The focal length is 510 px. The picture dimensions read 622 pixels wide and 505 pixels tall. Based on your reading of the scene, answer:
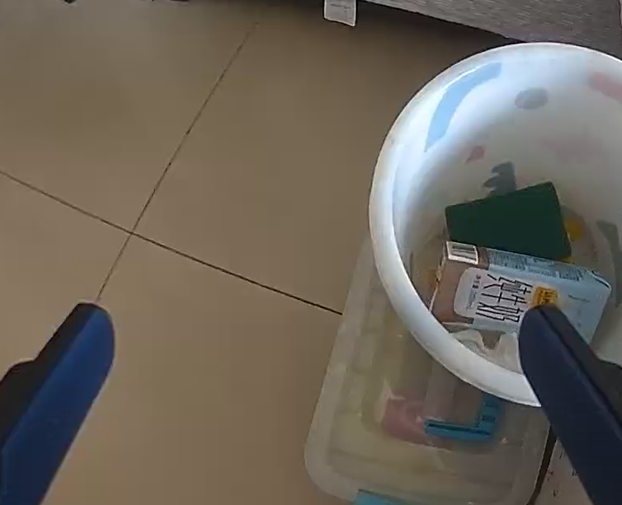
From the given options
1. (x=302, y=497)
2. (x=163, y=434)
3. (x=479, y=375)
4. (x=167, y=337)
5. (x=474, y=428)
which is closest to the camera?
(x=479, y=375)

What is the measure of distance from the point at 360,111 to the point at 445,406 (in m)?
0.392

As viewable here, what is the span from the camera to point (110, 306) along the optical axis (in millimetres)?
574

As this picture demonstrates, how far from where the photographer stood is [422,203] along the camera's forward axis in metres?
0.316

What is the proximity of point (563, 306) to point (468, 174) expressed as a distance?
11.5 cm

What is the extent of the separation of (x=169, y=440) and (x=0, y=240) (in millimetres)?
383

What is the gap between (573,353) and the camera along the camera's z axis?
87 mm

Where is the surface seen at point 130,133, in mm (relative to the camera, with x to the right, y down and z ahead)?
(-253, -160, 665)

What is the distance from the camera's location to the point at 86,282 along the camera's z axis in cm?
59.1

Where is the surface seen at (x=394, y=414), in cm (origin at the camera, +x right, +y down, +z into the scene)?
(6.4, 12.7, 37.7)

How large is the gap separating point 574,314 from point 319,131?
41.1 cm

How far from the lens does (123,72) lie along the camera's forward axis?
2.344 ft

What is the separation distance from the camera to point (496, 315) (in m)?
0.313

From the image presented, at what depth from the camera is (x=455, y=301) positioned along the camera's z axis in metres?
0.319

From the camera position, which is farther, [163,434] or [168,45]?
[168,45]

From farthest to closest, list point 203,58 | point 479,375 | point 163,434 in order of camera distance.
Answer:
point 203,58
point 163,434
point 479,375

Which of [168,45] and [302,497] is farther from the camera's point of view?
[168,45]

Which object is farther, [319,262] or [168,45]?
[168,45]

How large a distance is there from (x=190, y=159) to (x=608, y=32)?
1.740 ft

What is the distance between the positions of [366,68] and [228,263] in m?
0.316

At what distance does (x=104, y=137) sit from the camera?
26.42 inches

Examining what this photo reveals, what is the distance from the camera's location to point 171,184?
624mm

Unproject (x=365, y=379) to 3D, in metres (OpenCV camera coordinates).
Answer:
(0.042, 0.100, 0.387)
